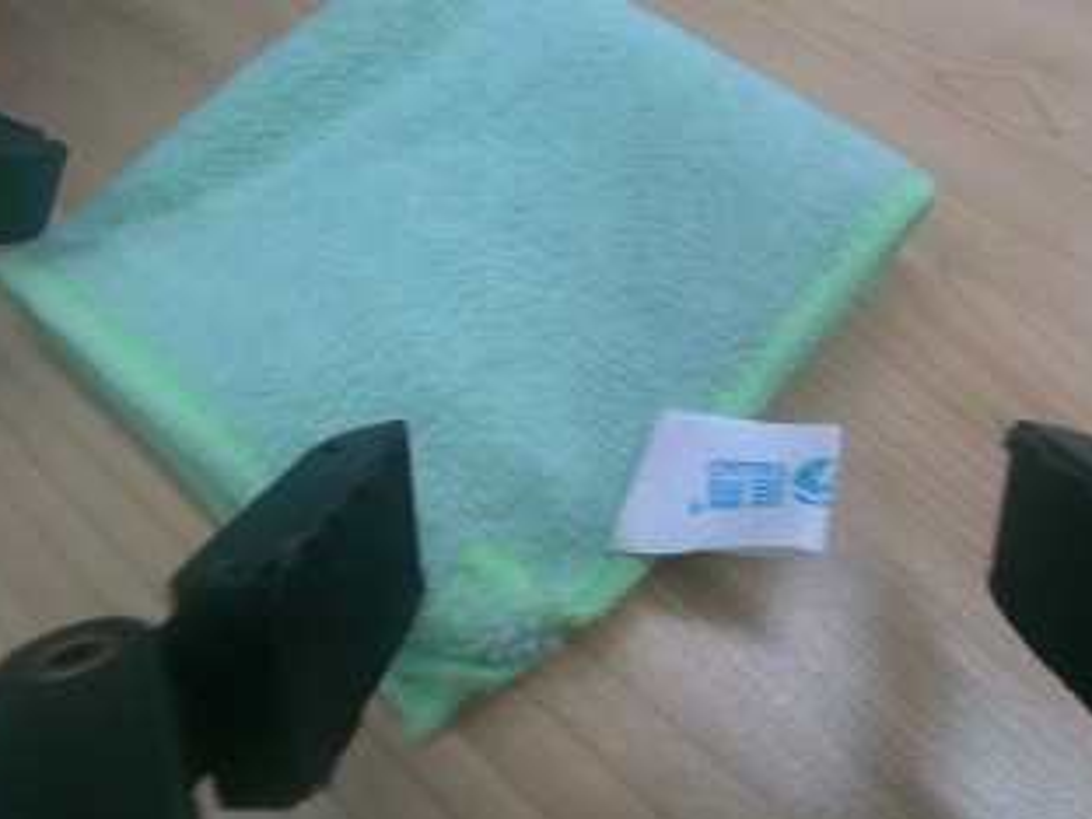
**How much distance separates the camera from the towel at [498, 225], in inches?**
5.2 in

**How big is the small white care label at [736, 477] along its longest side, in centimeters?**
2.8 cm

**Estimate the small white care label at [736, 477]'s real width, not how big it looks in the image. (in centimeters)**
1.9 cm

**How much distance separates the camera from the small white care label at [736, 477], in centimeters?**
11.1 cm

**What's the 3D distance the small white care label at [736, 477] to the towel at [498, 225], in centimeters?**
6.1 cm

